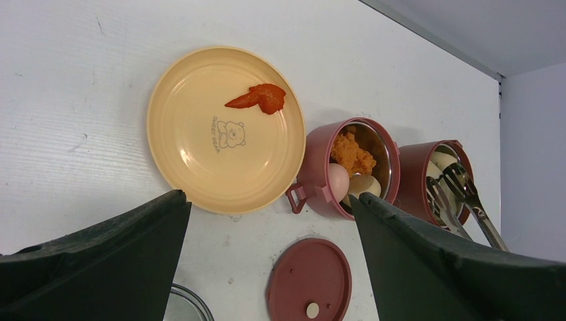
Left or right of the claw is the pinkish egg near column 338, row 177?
Right!

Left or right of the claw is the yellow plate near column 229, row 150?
Left!

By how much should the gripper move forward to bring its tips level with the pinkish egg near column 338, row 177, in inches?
It's 6.2 inches.

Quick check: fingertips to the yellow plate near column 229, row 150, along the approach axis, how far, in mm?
About 159 millimeters, forward only.

